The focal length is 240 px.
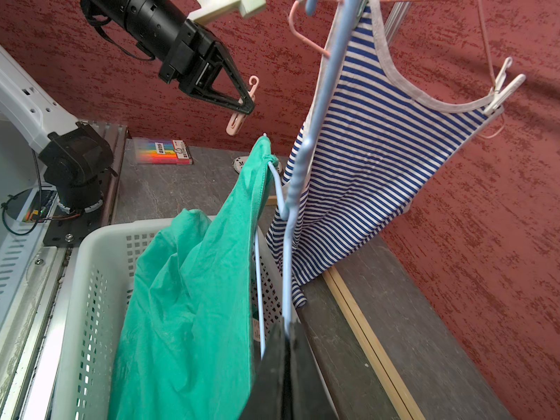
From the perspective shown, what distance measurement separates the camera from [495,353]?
50.2 centimetres

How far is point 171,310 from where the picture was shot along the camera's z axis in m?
0.342

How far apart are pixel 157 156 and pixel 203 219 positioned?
0.390 m

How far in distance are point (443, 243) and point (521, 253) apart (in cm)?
14.9

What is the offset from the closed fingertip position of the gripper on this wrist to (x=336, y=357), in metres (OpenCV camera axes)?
(0.103, 0.206, 0.343)

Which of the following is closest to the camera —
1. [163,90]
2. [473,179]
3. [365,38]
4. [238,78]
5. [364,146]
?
[365,38]

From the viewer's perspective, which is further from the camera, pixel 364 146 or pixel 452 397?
pixel 452 397

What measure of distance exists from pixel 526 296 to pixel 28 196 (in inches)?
38.40

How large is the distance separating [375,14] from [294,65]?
0.535m

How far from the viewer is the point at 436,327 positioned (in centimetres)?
56.8

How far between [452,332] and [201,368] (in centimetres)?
59.8

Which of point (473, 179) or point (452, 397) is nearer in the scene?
point (452, 397)

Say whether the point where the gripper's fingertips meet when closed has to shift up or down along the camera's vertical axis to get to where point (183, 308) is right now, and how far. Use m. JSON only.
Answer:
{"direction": "down", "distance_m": 0.084}

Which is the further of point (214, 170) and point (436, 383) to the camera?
point (214, 170)

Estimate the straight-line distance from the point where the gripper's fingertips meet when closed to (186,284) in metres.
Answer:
0.255

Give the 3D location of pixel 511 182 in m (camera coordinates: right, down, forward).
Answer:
(0.477, -0.052, 0.474)

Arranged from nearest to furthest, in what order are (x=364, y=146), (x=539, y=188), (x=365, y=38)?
(x=365, y=38) < (x=364, y=146) < (x=539, y=188)

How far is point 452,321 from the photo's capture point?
57.9cm

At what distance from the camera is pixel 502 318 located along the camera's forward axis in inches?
19.32

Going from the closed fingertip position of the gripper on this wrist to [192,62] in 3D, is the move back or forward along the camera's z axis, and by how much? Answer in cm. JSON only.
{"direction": "forward", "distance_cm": 16.9}

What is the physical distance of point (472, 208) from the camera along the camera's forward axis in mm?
538

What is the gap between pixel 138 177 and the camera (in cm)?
57.6

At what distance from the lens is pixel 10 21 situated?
49.1cm

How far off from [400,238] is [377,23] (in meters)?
0.591

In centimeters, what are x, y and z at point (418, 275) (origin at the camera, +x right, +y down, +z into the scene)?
(39.0, 17.2, 65.7)

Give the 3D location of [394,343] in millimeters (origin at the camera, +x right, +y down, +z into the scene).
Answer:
(244, 264, 499)

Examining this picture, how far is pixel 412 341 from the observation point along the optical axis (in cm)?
51.8
